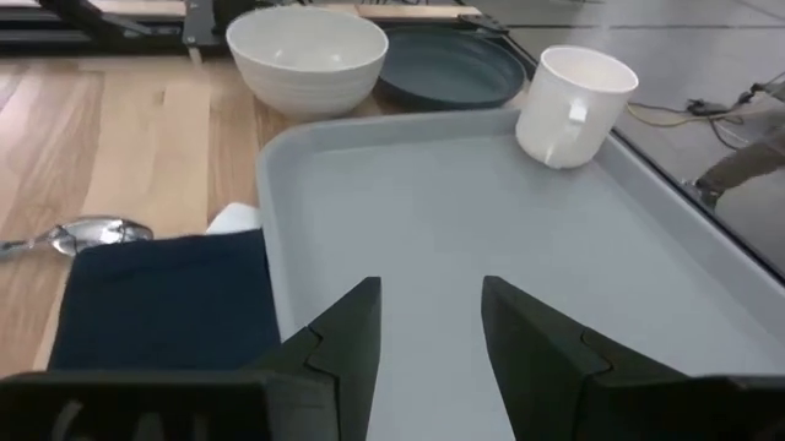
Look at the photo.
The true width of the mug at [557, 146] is 80 mm.
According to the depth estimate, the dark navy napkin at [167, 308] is 236 mm from the camera.
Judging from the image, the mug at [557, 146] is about 113 mm long.
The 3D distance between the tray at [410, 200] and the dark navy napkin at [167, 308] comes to 197 mm.
